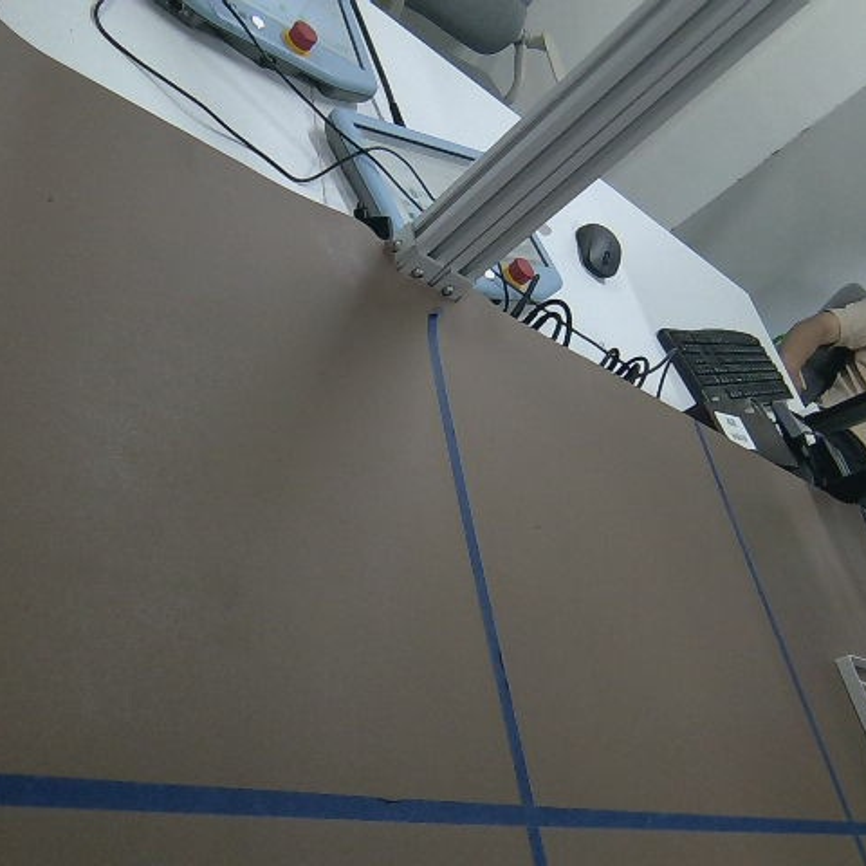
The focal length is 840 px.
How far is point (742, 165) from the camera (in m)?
2.273
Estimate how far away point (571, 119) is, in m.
0.522
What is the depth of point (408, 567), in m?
0.465
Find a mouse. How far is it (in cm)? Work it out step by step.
Location: (598, 244)
Edges: (594, 224), (607, 277)
Apparent size = sqrt((607 - 594)^2 + (277 - 224)^2) = 55 px
Physical size ≈ 8.4 cm
Depth = focal length * physical size / apparent size = 840 * 8.4 / 55 = 128.3 cm
